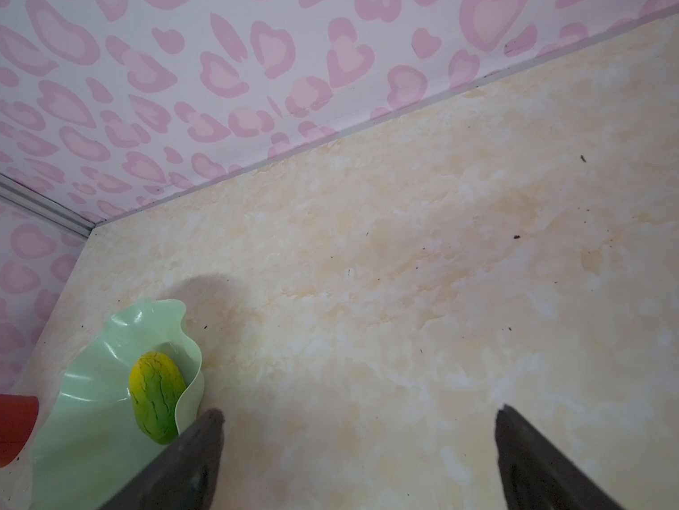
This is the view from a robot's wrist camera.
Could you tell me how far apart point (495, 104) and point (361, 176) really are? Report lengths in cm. I'd say 17.9 cm.
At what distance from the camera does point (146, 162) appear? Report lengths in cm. The depth is 57.5 cm.
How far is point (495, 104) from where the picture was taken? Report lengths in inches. I'd say 13.6 in.
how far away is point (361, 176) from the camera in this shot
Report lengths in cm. Depth: 39.5 cm.
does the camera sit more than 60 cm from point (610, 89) no
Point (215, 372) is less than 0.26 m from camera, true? no
